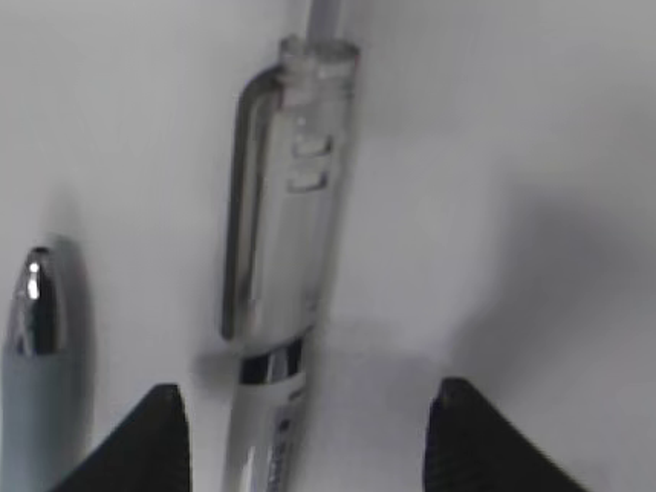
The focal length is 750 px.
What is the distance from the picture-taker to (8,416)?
12.2cm

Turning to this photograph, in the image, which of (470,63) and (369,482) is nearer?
(470,63)

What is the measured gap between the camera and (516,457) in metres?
0.09

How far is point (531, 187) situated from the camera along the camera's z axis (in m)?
0.11

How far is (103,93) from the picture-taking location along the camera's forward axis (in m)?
0.11

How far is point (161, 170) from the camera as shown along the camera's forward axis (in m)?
0.11

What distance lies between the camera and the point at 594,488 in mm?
127

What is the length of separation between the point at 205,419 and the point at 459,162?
0.203 ft

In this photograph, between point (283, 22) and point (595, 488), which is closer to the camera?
point (283, 22)

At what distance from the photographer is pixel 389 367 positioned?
122 millimetres

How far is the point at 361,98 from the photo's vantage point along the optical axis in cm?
10.6

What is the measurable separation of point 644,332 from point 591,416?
17 mm

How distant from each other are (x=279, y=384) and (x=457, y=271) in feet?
0.11

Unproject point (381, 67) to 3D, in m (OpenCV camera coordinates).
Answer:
(0.007, -0.025, 0.104)

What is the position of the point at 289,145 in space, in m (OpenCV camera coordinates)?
(-0.005, -0.014, 0.104)

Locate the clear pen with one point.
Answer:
(274, 365)
